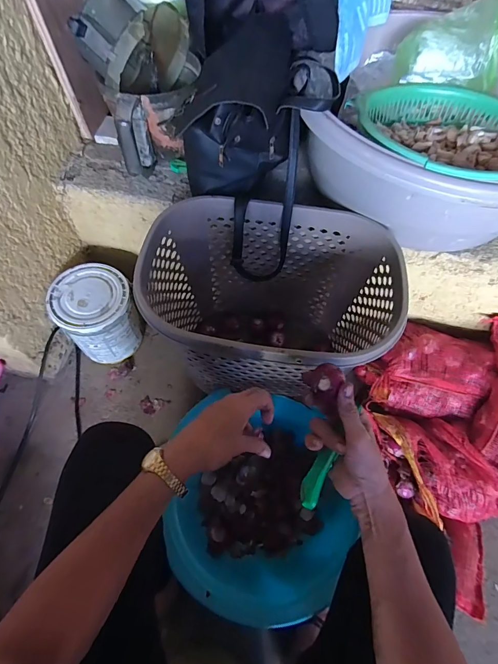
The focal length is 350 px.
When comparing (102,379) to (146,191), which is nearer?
(146,191)

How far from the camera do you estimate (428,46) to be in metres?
0.674

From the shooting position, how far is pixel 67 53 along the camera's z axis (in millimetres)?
666

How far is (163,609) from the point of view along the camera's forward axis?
698 millimetres

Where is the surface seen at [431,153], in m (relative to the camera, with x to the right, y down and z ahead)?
(0.307, -0.300, 0.587)

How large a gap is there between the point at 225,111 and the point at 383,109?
0.340 meters

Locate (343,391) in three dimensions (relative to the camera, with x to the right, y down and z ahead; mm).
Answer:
(104, 65, 388)

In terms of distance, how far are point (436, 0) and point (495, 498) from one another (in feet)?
3.432

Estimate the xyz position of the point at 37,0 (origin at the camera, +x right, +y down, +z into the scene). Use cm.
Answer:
(-35.0, -54.9, 58.1)

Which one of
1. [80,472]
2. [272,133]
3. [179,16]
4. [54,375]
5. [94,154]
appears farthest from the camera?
[54,375]

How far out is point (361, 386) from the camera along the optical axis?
0.975 meters

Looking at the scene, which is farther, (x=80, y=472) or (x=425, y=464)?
(x=425, y=464)

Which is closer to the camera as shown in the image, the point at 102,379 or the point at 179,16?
the point at 179,16

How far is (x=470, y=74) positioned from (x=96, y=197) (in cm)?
77.7

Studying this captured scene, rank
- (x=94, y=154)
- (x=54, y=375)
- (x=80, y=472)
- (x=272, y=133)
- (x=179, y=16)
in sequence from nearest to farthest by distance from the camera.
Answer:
(x=80, y=472)
(x=272, y=133)
(x=179, y=16)
(x=94, y=154)
(x=54, y=375)

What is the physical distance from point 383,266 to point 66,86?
0.715 m

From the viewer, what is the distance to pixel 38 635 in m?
0.294

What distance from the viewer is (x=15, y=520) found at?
0.774 m

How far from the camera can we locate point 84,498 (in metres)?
0.414

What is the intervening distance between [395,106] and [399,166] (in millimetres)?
267

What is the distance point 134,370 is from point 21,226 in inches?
16.38

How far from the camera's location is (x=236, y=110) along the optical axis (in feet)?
1.766

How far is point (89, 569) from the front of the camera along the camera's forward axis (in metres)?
0.326
